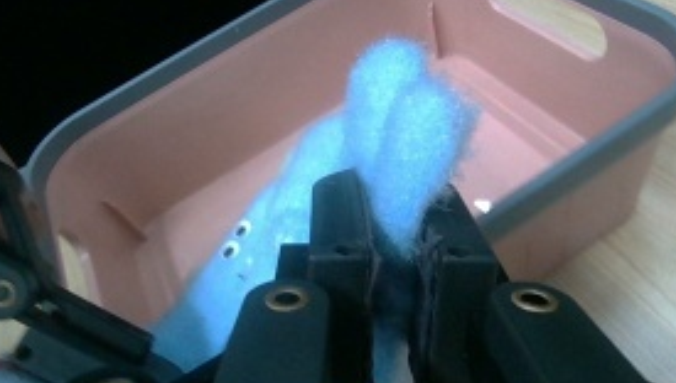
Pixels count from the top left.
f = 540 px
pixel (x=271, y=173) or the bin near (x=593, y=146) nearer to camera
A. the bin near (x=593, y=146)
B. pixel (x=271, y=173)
A

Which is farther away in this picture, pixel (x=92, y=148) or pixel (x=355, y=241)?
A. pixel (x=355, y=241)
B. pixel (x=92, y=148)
B

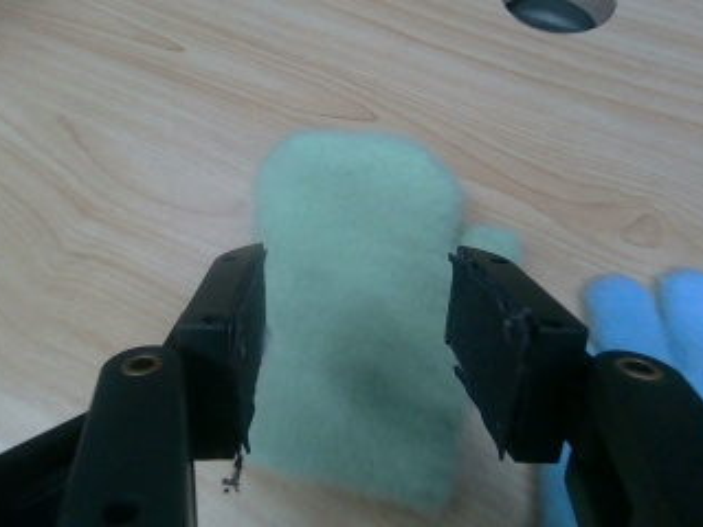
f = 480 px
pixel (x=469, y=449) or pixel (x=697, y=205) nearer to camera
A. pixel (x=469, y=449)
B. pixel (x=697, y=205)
A

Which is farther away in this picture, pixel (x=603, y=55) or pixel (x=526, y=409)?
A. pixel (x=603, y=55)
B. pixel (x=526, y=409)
A

